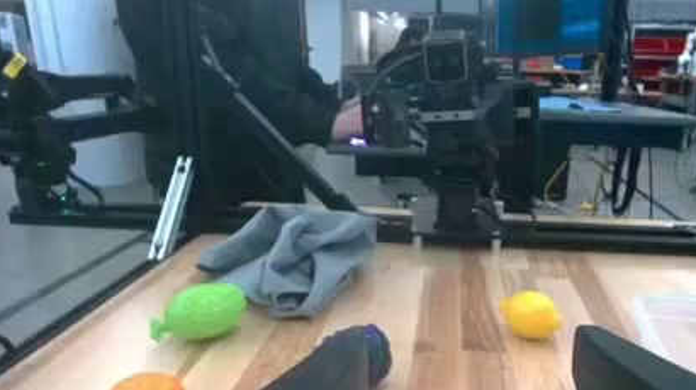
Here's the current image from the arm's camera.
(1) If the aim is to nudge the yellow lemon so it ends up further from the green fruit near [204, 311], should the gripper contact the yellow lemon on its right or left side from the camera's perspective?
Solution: left
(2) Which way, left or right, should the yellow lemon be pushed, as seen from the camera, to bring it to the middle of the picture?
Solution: left
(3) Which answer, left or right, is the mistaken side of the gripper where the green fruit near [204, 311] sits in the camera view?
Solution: right
